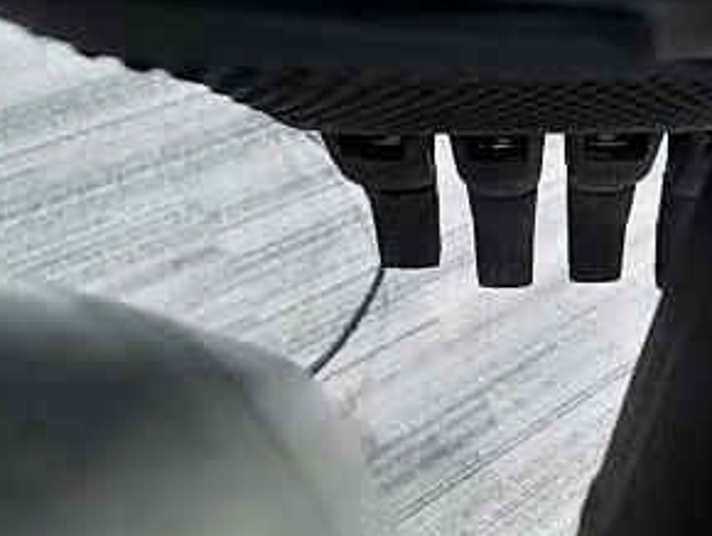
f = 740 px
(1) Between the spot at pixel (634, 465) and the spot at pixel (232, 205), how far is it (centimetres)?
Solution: 60.4
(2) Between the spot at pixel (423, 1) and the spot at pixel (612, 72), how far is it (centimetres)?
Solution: 2.0
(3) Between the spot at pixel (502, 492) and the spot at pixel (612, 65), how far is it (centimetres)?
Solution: 59.2
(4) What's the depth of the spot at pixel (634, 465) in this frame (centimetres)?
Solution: 7.4
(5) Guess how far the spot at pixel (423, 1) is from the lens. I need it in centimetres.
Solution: 6.4
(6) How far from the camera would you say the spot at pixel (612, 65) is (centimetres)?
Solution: 6.7
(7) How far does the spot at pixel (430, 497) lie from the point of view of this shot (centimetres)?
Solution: 60.7
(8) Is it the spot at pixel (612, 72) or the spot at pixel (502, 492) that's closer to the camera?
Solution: spot at pixel (612, 72)
